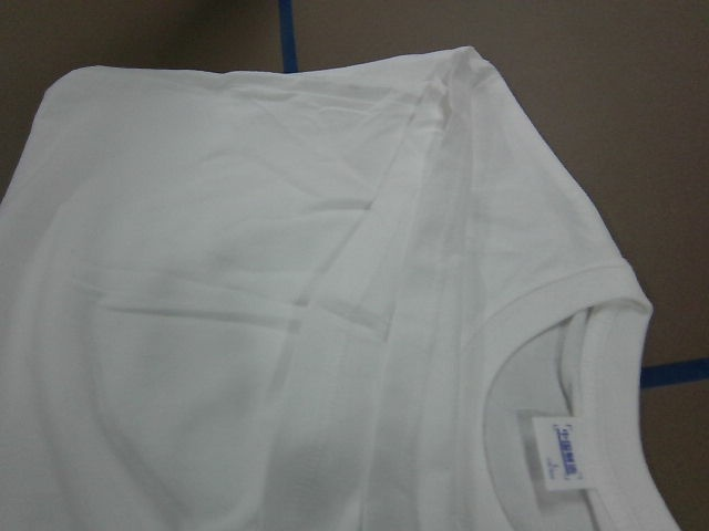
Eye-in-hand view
The camera is separated from the point at (78,406) by 25.6cm.
The point at (566,208) lies at a distance from the point at (348,201) of about 12.5cm.
The camera sees the point at (263,65) at a depth of 36.9cm.
The point at (28,199) lies at roughly 32.9cm from the camera.
The z-distance from the camera to the point at (217,219) is 30.9cm.
The point at (424,325) sits 26.5cm from the camera.
Measured in 3D, the distance from the point at (217,219) to the point at (424,325) is 14.0cm.
